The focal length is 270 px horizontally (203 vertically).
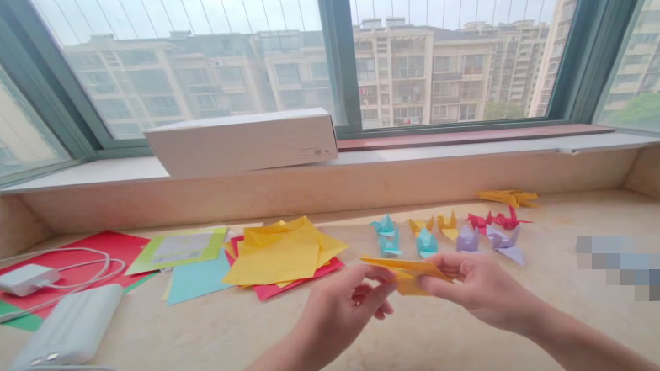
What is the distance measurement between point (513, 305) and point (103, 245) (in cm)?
79.7

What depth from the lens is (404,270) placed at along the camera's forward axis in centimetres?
27.0

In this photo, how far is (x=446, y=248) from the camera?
0.484 meters

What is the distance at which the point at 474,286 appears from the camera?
9.04 inches

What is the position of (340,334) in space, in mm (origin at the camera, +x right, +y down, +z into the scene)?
(10, 182, 240)

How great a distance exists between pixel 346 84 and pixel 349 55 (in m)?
0.090

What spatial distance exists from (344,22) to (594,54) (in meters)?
0.741

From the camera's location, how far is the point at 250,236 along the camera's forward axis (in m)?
0.542

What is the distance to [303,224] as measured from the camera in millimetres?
572

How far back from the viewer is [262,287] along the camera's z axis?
0.425 m

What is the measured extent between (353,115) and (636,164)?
2.582ft

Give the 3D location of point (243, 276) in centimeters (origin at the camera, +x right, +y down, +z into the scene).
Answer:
(-13.8, 19.7, 45.5)

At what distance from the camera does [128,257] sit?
0.581 metres

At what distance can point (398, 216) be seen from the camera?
2.085 feet

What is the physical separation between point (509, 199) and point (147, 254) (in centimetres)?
82.3

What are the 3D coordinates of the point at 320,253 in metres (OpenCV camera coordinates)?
(-0.015, 0.165, 0.485)

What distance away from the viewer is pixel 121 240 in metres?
0.675
